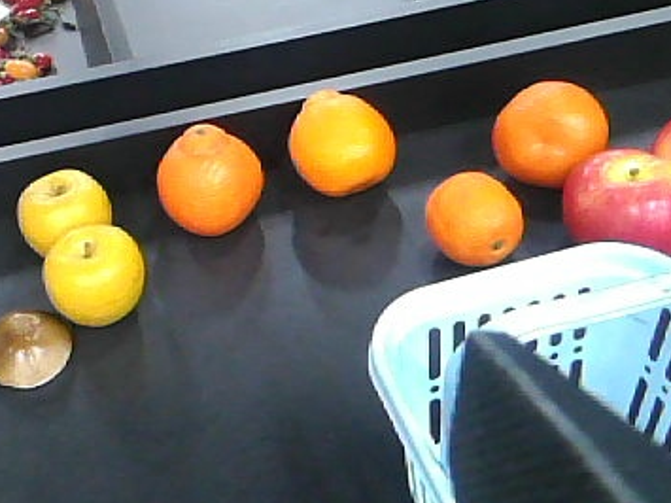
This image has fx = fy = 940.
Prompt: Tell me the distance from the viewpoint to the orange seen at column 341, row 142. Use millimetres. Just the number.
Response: 790

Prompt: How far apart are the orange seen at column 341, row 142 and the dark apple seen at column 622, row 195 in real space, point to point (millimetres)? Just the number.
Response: 219

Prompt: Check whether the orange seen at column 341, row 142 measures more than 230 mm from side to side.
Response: No.

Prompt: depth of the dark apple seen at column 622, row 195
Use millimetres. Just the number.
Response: 691

